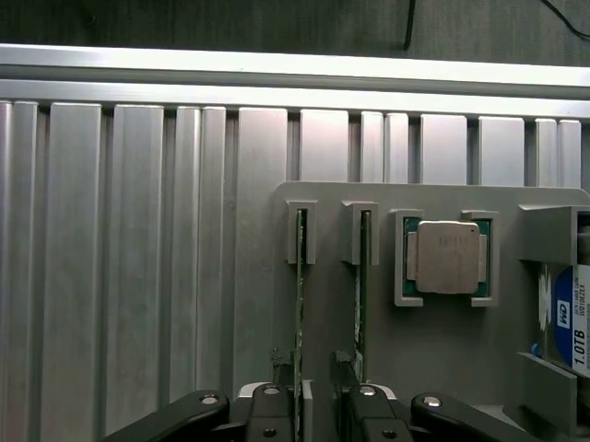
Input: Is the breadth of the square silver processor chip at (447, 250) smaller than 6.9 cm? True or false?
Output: true
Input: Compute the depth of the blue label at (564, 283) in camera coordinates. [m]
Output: 0.205 m
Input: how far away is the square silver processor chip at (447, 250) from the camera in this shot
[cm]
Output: 21.5 cm
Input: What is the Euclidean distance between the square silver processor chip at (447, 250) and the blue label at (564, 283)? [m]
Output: 0.067 m
